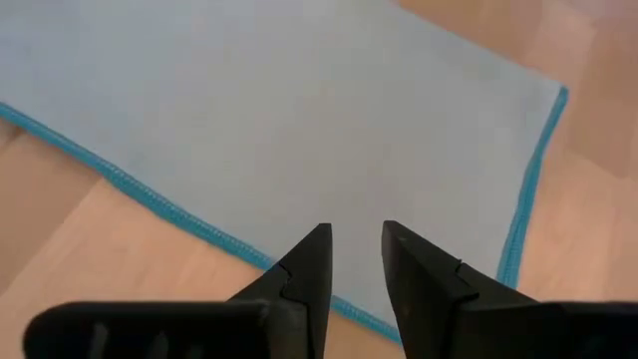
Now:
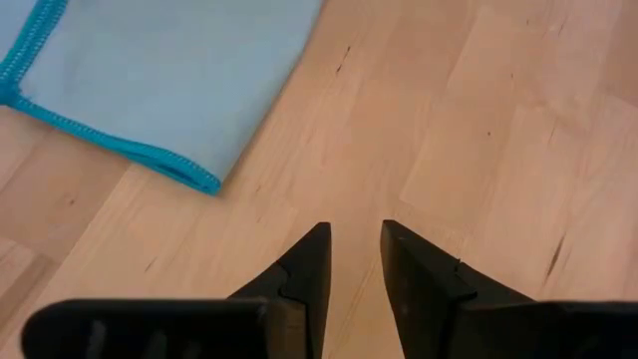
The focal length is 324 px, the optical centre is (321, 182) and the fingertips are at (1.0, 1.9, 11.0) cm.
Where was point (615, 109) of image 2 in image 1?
[582, 170]
